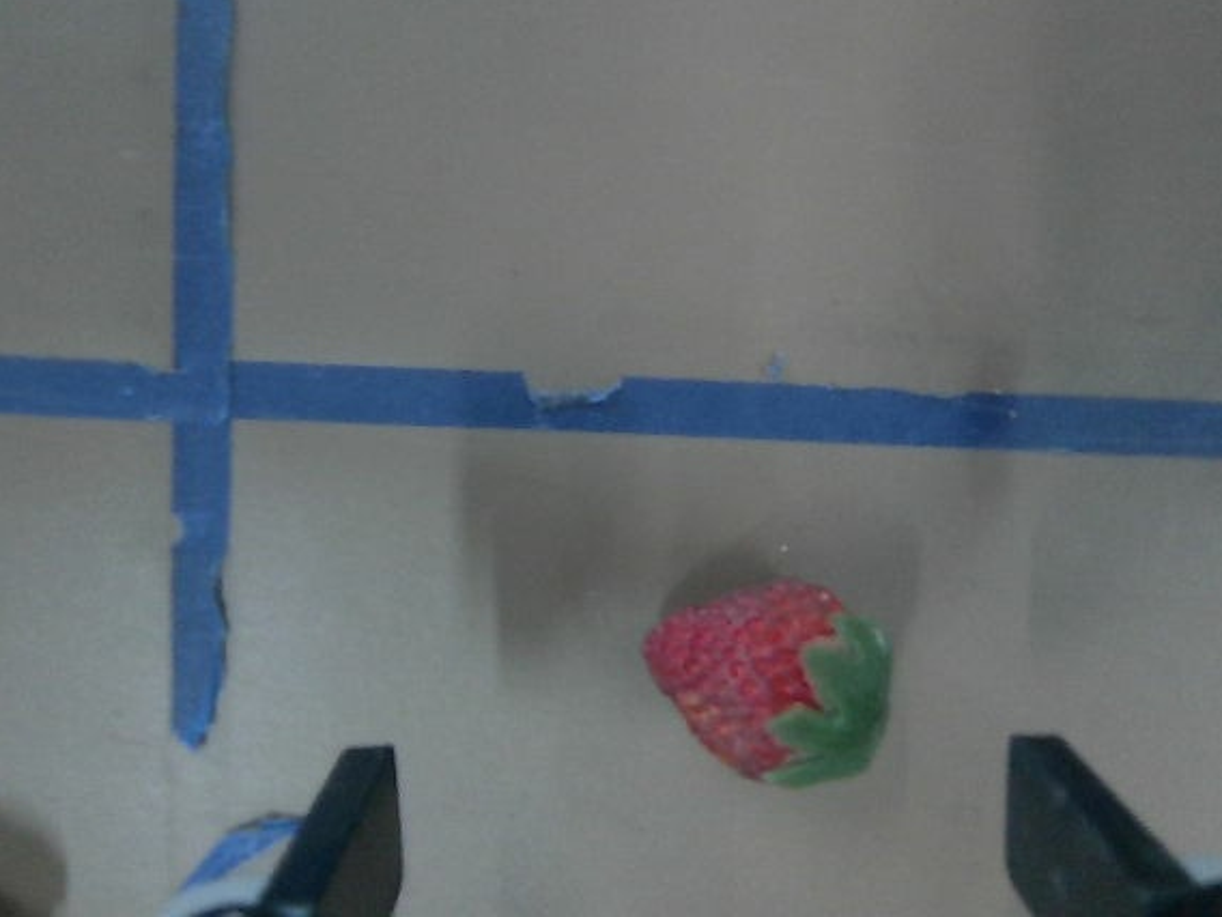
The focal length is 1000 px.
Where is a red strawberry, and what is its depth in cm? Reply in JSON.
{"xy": [777, 679], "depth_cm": 14.9}
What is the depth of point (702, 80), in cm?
16.3
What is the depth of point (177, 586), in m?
0.172
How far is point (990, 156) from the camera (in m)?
0.166
